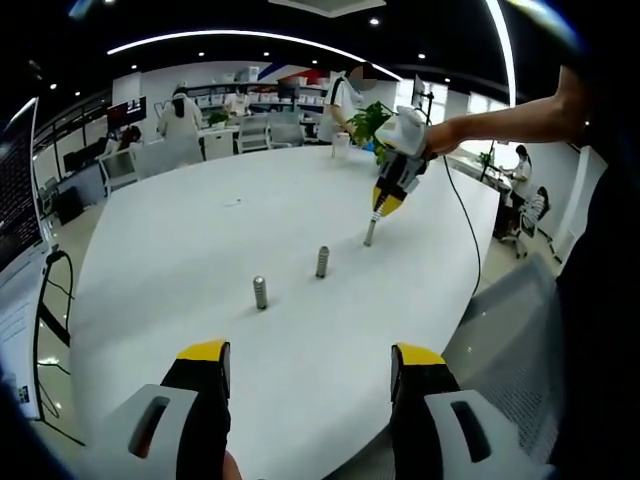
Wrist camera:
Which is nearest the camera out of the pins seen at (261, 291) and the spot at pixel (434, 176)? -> the pins seen at (261, 291)
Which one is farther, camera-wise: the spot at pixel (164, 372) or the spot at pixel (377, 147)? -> the spot at pixel (377, 147)
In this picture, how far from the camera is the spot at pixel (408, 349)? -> 93 mm
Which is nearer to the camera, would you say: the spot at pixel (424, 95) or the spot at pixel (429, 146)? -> the spot at pixel (429, 146)
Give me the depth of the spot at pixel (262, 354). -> 233 mm
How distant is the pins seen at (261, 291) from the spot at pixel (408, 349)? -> 208 mm
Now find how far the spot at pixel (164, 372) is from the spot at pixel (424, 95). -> 2682 mm
